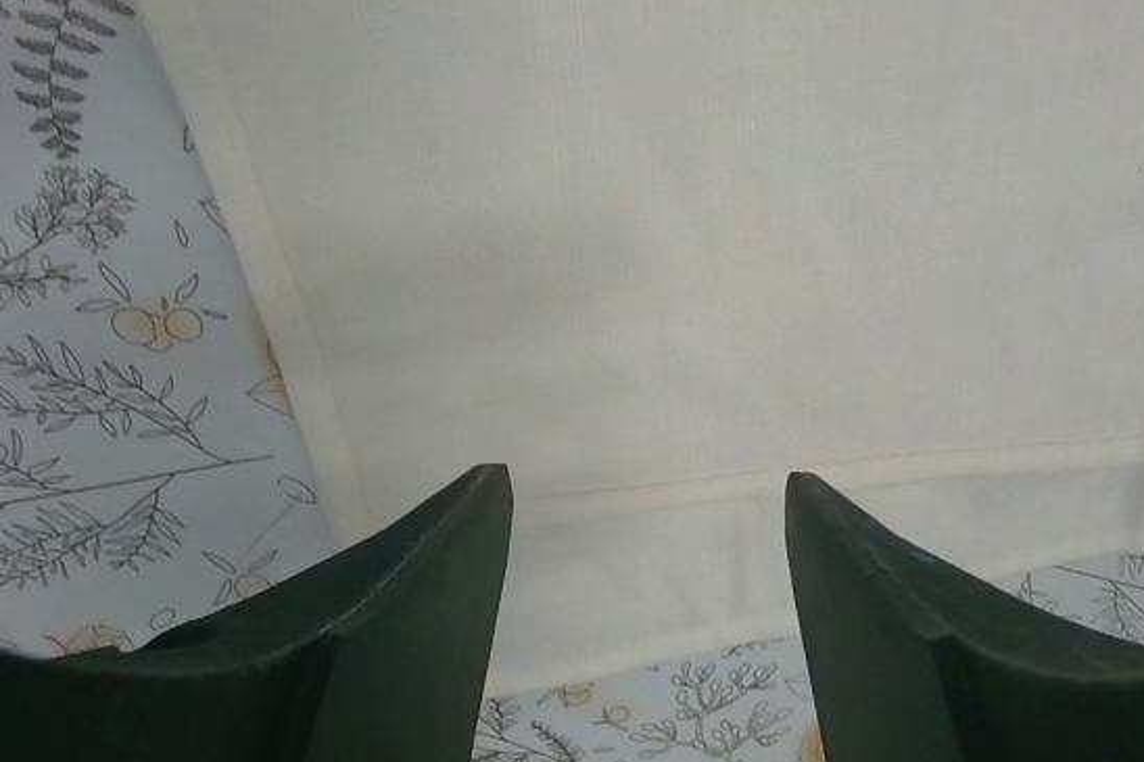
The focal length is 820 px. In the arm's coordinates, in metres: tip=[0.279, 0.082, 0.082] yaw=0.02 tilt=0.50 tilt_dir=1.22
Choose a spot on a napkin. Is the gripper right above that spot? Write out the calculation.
Napkin: at (733, 193)
Where the gripper would land: (596, 354)
Error right in the picture ~ 0.034 m
Error up in the picture ~ 0.040 m
Picture right, in the arm's axes = (cos(yaw), sin(yaw)) = (cos(0.02), sin(0.02)) = (1.000, 0.020)
Picture up, in the arm's axes = (-sin(yaw), cos(yaw)) = (-0.020, 1.000)
Move = error right * picture right + error up * picture up = 0.034 * (1.000, 0.020) + 0.040 * (-0.020, 1.000) = (0.033, 0.041) m
Goal = tip + move = (0.279, 0.082) + (0.033, 0.041) = (0.312, 0.123) m
Length of the move = sqrt(0.033**2 + 0.041**2) = 0.053 m
Lined up (within 0.02 m)? 0.053 >= 0.02, so no
